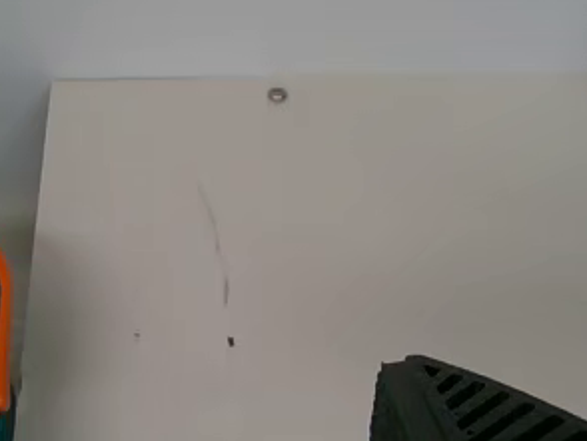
### Which one is closer to the lens, pixel (360, 274) or pixel (524, 138), in this image?
Pixel (360, 274).

### Which one is closer to the lens, pixel (2, 266) or pixel (270, 168), in this image?
Pixel (2, 266).

### Which one is closer to the lens, pixel (414, 22) or pixel (540, 414), in this image?
Pixel (540, 414).

### Need depth of pixel (72, 118) from the camera.
Around 0.564 metres.

